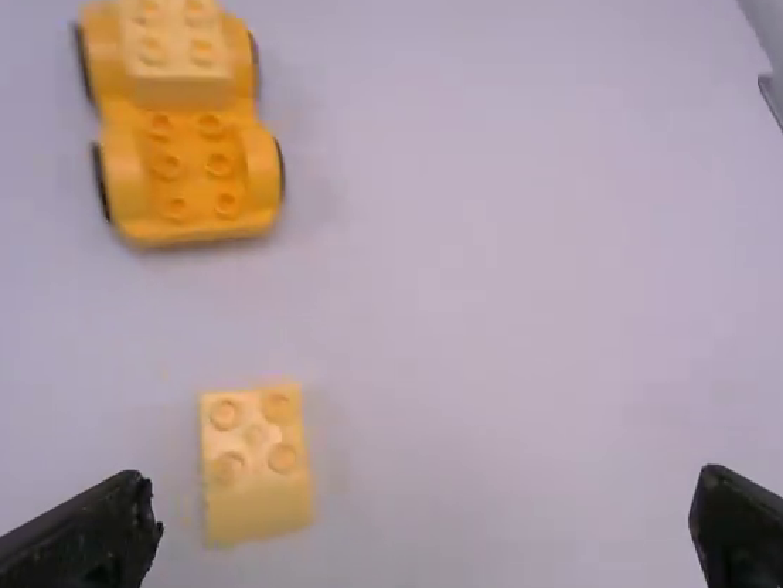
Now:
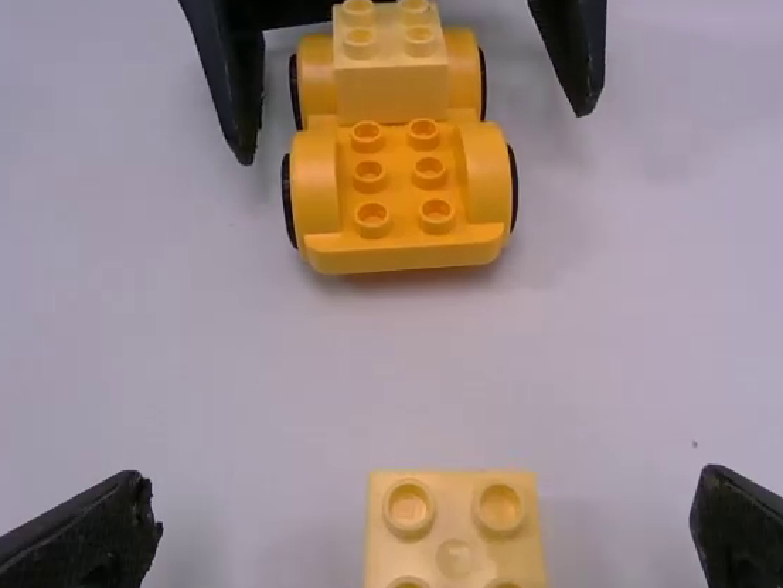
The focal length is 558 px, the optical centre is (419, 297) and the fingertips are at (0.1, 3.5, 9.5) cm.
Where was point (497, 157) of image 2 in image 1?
[269, 156]
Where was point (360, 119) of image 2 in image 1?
[153, 109]
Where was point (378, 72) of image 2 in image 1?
[169, 79]
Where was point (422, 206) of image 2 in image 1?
[214, 198]
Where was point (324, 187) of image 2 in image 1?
[134, 180]
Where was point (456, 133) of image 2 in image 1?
[236, 132]
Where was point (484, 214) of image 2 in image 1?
[261, 202]
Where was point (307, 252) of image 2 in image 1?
[124, 233]
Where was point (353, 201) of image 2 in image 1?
[158, 194]
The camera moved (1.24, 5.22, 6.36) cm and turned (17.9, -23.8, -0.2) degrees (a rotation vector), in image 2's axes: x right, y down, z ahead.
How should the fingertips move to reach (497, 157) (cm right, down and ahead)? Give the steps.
Same point in image 1: (269, 156)
Lens distortion: small
With the camera's turn undone = (269, 156) rotated by (-17.9, 23.8, 0.2) degrees = (508, 337)
Parallax in y = 337 - 157 = 180 px
Pixels from centre = 337 - 297 = 40 px
Depth = (focal length * move down - pixels from centre * move ahead) / parallax = (558 * 5.22 - 40 * 6.36) / 180 = (2912.76 - 254.4) / 180 = 2658.36 / 180 = 14.8 cm
Right of the camera = (x - centre x) * depth / focal length = (497 - 419) * 14.8 / 558 = 2.1 cm
Down from the camera = (y - centre y) * depth / focal length = (157 - 297) * 14.8 / 558 = -3.7 cm
Offset = (right, down, depth) - fingertips = (2.1, -3.7, 14.8) - (0.1, 3.5, 9.5) = (2.0, -7.2, 5.3) cm
Between the fingers? no
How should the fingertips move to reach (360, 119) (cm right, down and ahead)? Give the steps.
Same point in image 1: (153, 109)
Lens distortion: small
With the camera's turn undone = (153, 109) rotated by (-17.9, 23.8, 0.2) degrees = (411, 300)
Parallax in y = 300 - 119 = 181 px
Pixels from centre = 300 - 297 = 3 px
Depth = (focal length * move down - pixels from centre * move ahead) / parallax = (558 * 5.22 - 3 * 6.36) / 181 = (2912.76 - 19.08) / 181 = 2893.68 / 181 = 16.0 cm
Right of the camera = (x - centre x) * depth / focal length = (360 - 419) * 16.0 / 558 = -1.7 cm
Down from the camera = (y - centre y) * depth / focal length = (119 - 297) * 16.0 / 558 = -5.1 cm
Offset = (right, down, depth) - fingertips = (-1.7, -5.1, 16.0) - (0.1, 3.5, 9.5) = (-1.8, -8.6, 6.5) cm
Between the fingers? no
